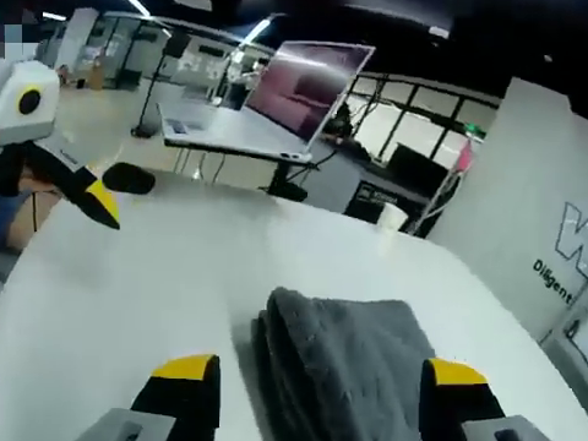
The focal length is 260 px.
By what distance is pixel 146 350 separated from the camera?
17.5 centimetres

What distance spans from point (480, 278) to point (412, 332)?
94.83 inches

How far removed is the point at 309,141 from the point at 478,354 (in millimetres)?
516

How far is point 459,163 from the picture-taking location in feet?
6.975

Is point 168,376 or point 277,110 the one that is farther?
point 277,110

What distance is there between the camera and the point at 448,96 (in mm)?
3173

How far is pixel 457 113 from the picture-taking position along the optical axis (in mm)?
3034

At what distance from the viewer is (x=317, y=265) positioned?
0.418 m

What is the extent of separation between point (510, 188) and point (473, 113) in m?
1.615

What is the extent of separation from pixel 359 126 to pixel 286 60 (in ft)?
15.830

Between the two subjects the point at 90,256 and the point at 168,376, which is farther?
the point at 90,256

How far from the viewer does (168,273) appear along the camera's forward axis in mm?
267

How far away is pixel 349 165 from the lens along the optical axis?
7.212 ft

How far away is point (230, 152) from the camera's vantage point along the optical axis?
1.279ft

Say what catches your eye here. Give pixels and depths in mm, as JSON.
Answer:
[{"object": "white round table", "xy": [126, 305], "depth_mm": 204}]

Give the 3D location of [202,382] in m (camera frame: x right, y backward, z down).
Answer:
(-0.030, -0.068, 0.051)

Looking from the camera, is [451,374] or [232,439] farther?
[232,439]

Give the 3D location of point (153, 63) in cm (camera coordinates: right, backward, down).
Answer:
(-340.9, -472.0, -384.7)
